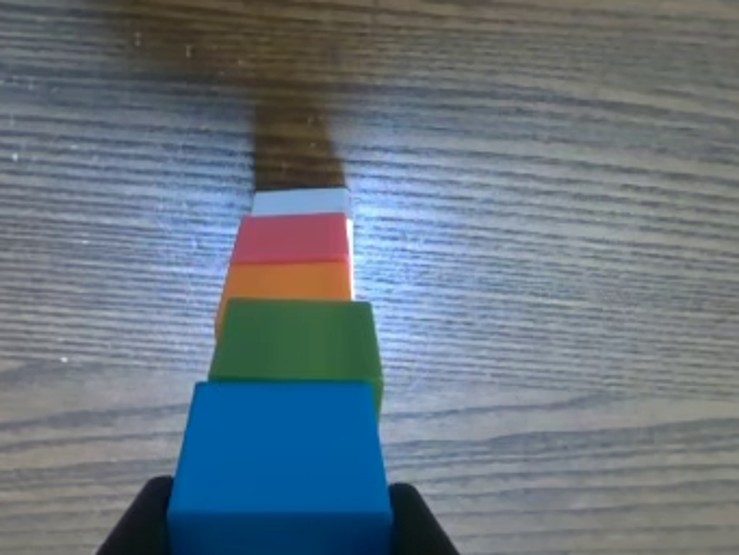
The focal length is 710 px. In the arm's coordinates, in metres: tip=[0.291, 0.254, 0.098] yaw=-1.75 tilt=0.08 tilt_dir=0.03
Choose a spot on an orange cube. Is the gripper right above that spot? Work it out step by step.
Orange cube: pixel (289, 280)
Spot straight below the gripper: (289, 522)
Error right in the image ≈ -0.003 m
Error up in the image ≈ 0.016 m
Image right, in the arm's axes = (cos(yaw), sin(yaw)) = (cos(-1.75), sin(-1.75)) = (-0.178, -0.984)
Image up, in the arm's axes = (-sin(yaw), cos(yaw)) = (0.984, -0.178)
Move = error right × image right + error up × image up = -0.003 × (-0.178, -0.984) + 0.016 × (0.984, -0.178) = (0.016, 0.000) m
New position = tip + move = (0.291, 0.254) + (0.016, 0.000) = (0.307, 0.254) m
Length of the move = √(0.016² + 0.000²) = 0.016 m
Lined up (within 0.02 m)? 0.016 < 0.02, so yes
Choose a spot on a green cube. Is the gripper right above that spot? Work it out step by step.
Green cube: pixel (295, 350)
Spot straight below the gripper: (289, 522)
Error right in the image ≈ -0.001 m
Error up in the image ≈ 0.016 m
Image right, in the arm's axes = (cos(yaw), sin(yaw)) = (cos(-1.75), sin(-1.75)) = (-0.178, -0.984)
Image up, in the arm's axes = (-sin(yaw), cos(yaw)) = (0.984, -0.178)
Move = error right × image right + error up × image up = -0.001 × (-0.178, -0.984) + 0.016 × (0.984, -0.178) = (0.016, -0.002) m
New position = tip + move = (0.291, 0.254) + (0.016, -0.002) = (0.307, 0.252) m
Length of the move = √(0.016² + (-0.002)²) = 0.016 m
Lined up (within 0.02 m)? 0.016 < 0.02, so yes
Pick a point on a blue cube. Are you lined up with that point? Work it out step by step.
Blue cube: pixel (280, 482)
Spot straight below the gripper: (289, 522)
Error right in the image ≈ -0.002 m
Error up in the image ≈ 0.014 m
Image right, in the arm's axes = (cos(yaw), sin(yaw)) = (cos(-1.75), sin(-1.75)) = (-0.178, -0.984)
Image up, in the arm's axes = (-sin(yaw), cos(yaw)) = (0.984, -0.178)
Move = error right × image right + error up × image up = -0.002 × (-0.178, -0.984) + 0.014 × (0.984, -0.178) = (0.014, -0.001) m
New position = tip + move = (0.291, 0.254) + (0.014, -0.001) = (0.305, 0.253) m
Length of the move = √(0.014² + (-0.001)²) = 0.014 m
Lined up (within 0.02 m)? 0.014 < 0.02, so yes
